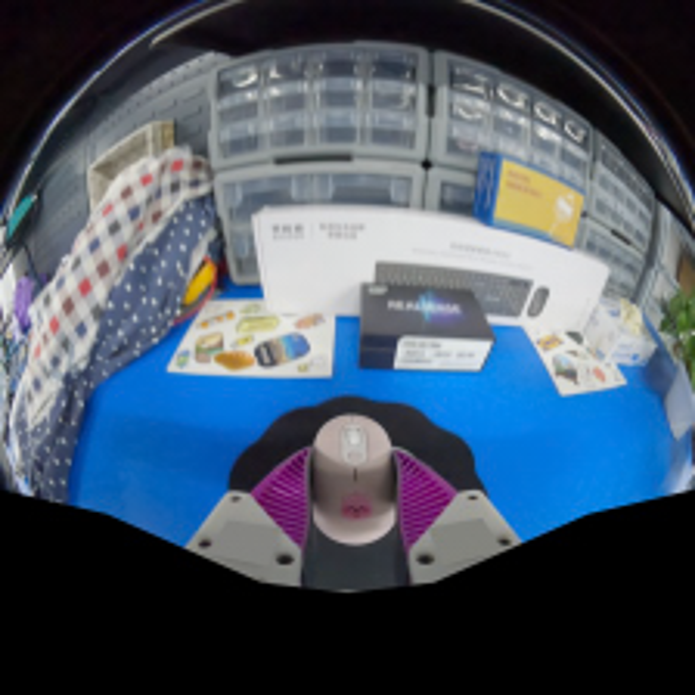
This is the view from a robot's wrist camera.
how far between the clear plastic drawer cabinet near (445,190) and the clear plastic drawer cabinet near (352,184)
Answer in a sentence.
Taking depth into account, the clear plastic drawer cabinet near (445,190) and the clear plastic drawer cabinet near (352,184) are 4.8 inches apart.

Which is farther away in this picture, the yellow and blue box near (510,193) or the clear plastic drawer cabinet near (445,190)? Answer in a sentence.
Between the yellow and blue box near (510,193) and the clear plastic drawer cabinet near (445,190), the more distant from the lens is the clear plastic drawer cabinet.

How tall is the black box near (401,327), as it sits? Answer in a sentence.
In this pose, the height of the black box near (401,327) is 2.2 inches.

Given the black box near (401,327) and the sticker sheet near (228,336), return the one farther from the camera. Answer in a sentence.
As for the black box near (401,327) and the sticker sheet near (228,336), the farther away is the sticker sheet.

